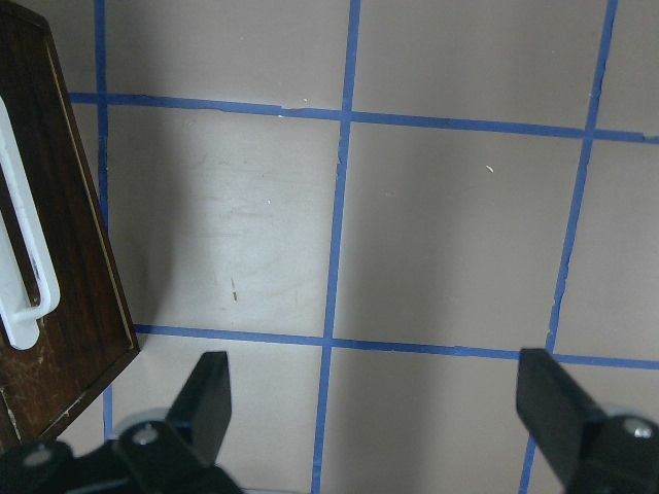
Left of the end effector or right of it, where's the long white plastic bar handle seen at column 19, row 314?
Left.
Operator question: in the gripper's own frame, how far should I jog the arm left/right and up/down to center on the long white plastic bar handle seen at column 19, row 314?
23.5 centimetres left, then 4.4 centimetres down.
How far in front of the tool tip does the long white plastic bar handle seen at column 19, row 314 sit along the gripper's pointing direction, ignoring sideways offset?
Roughly 16.1 centimetres.
